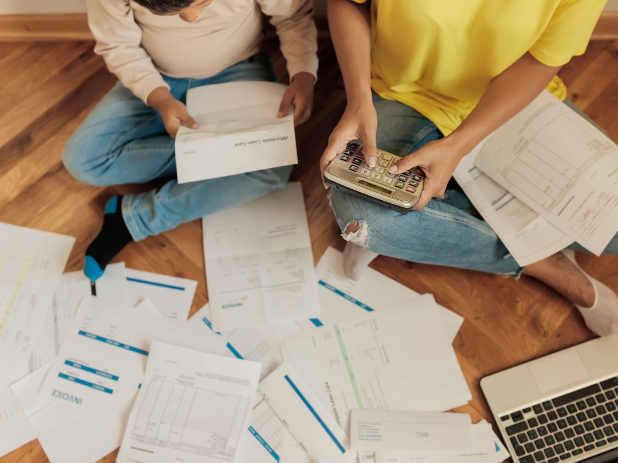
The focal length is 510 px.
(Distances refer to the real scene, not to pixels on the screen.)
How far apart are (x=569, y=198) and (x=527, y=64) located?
241 mm

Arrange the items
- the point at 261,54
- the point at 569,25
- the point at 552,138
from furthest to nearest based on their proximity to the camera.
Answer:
the point at 261,54
the point at 552,138
the point at 569,25

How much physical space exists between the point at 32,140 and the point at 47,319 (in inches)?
17.1

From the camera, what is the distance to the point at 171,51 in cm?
98

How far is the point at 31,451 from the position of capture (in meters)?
0.91

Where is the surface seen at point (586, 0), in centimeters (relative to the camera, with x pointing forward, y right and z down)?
(69, 38, -31)

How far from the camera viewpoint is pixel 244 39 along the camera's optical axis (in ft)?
3.30

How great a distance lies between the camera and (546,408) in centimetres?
89

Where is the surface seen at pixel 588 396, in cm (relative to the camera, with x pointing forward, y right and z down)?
(89, 49, 29)

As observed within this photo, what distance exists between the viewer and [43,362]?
97cm

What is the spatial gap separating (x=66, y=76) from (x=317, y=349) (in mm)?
906

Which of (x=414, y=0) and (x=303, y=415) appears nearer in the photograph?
(x=414, y=0)

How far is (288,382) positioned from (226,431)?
0.45 feet

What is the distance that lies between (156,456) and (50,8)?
42.1 inches

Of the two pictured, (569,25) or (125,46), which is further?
(125,46)

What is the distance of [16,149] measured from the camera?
117cm

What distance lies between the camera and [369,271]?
1.03 meters

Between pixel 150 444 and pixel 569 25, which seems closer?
pixel 569 25

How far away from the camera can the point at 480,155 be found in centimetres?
92

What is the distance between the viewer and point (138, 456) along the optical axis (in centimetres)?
89

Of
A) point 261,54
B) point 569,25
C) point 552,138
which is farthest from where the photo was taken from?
point 261,54

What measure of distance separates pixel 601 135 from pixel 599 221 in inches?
6.2

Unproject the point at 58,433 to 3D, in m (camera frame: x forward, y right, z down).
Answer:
(0.91, -0.45, 0.36)
